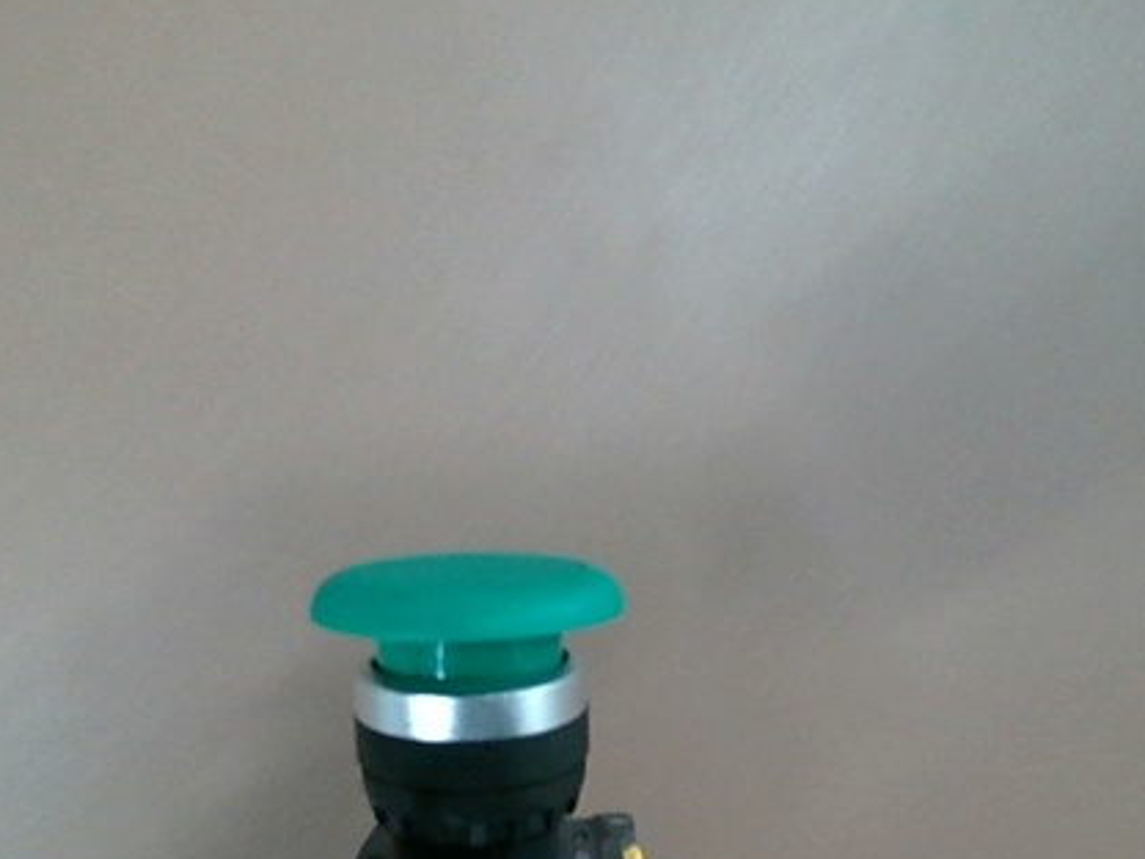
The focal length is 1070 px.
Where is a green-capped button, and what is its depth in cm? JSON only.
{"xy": [472, 620], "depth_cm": 12.4}
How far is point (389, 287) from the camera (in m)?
0.260
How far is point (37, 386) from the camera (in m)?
0.264
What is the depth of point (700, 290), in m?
0.260
